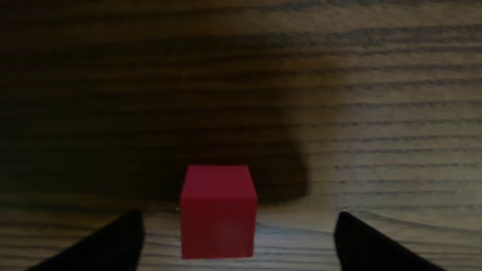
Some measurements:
What's the lateral misalignment of the small red cube at column 219, row 213 relative to the jaws?
Answer:
0.2 inches to the left.
